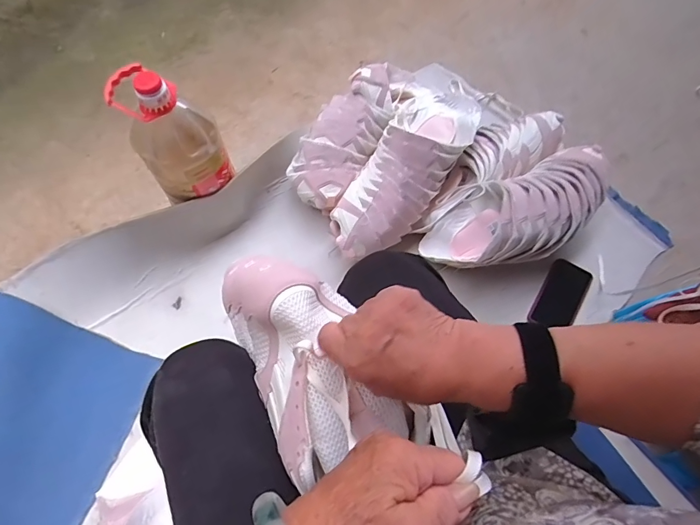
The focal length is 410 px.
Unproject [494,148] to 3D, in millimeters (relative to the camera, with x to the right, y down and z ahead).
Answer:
(302, -239, 851)

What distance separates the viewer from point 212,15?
1.204 m

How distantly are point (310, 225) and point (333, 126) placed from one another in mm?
218

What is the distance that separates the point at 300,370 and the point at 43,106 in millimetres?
1159

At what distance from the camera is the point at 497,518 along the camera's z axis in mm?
281

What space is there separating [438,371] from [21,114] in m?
1.275

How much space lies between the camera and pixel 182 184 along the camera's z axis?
72.9 cm

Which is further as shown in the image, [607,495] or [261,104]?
[261,104]

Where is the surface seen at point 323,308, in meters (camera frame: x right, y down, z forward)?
(-0.024, 0.042, 0.369)

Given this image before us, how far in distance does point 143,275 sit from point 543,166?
0.860 m

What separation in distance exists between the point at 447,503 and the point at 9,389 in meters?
0.833

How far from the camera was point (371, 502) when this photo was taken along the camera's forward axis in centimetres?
19.5

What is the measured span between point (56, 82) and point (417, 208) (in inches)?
40.77

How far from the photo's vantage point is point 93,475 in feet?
2.358

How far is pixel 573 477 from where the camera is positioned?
1.132ft

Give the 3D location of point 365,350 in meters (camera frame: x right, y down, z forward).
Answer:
(0.010, 0.059, 0.269)

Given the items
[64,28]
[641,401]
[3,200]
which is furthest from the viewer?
[64,28]

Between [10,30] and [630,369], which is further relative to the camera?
[10,30]

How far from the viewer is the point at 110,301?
2.676ft

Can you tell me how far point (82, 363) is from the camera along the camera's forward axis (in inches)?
30.38

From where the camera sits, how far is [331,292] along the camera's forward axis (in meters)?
0.391

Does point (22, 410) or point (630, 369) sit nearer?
point (630, 369)

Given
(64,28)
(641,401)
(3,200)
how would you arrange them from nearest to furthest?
(641,401) < (3,200) < (64,28)
